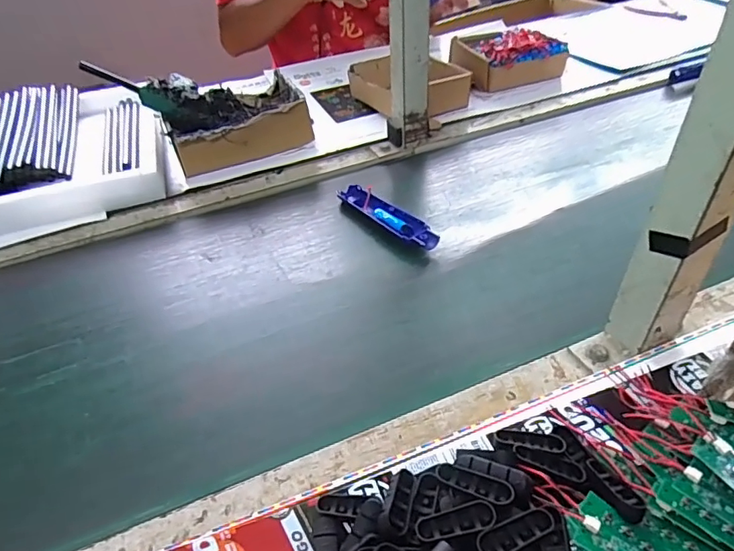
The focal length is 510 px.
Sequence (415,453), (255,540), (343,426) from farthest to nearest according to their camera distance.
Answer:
1. (343,426)
2. (415,453)
3. (255,540)

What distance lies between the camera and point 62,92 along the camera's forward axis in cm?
91.2

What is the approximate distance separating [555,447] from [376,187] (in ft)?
1.453

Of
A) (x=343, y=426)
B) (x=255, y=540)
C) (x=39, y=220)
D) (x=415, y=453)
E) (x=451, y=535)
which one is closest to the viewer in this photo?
(x=451, y=535)

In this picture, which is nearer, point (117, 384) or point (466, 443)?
point (466, 443)

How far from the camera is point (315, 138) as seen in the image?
2.690 feet

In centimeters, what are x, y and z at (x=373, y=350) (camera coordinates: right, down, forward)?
(0.6, 7.3, 49.8)

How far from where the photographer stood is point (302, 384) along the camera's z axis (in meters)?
0.473

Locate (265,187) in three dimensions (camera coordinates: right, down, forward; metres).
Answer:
(-0.147, -0.127, 0.736)

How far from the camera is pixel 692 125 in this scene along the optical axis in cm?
35.4

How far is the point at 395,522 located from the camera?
1.077 ft

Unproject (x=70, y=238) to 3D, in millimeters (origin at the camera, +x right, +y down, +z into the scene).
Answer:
(-395, -50, 667)

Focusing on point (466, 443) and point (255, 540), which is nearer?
point (255, 540)

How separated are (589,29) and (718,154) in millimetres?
1251

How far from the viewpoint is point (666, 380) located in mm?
439

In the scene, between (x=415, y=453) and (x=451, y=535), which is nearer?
(x=451, y=535)

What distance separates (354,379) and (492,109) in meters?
0.593

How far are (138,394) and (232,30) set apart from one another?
92.7cm

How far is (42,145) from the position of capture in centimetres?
76.8

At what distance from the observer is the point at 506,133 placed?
83.7cm

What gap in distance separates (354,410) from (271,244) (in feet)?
0.868

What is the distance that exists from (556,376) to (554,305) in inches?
4.23

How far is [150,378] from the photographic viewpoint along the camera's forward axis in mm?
478
